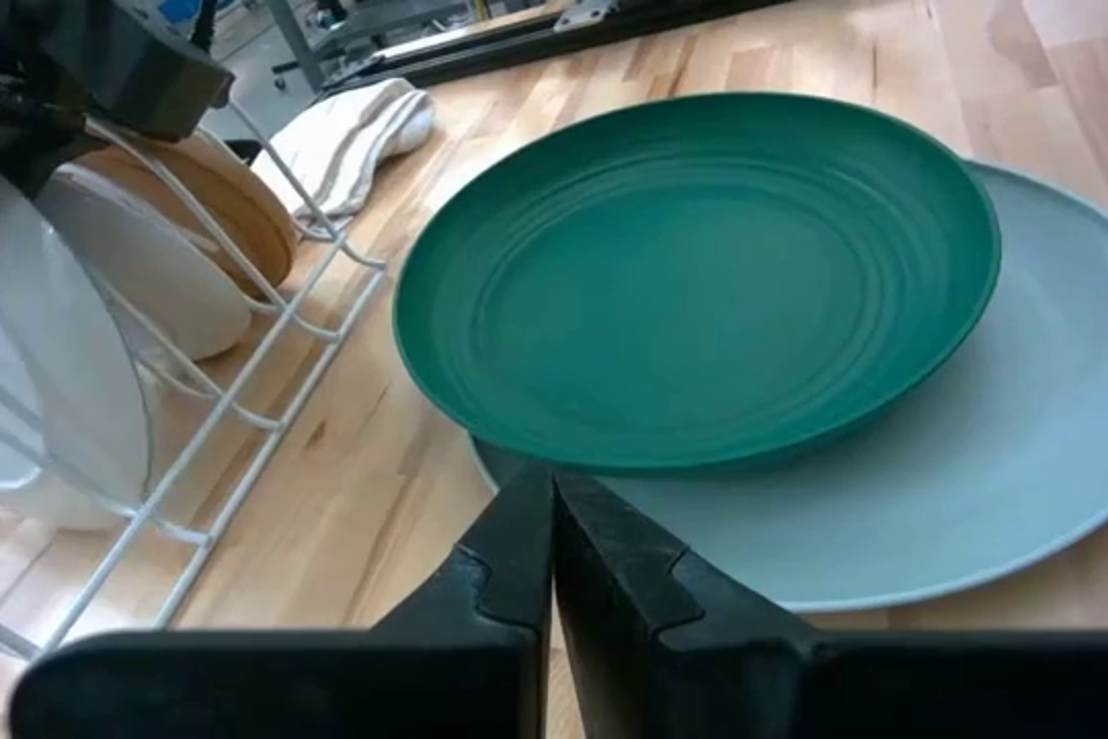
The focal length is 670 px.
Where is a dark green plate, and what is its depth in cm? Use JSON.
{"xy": [700, 278], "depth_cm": 32.2}
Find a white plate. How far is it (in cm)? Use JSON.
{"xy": [140, 253], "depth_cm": 33.1}
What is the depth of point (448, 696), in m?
0.04
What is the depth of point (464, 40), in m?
0.73
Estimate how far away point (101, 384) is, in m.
0.29
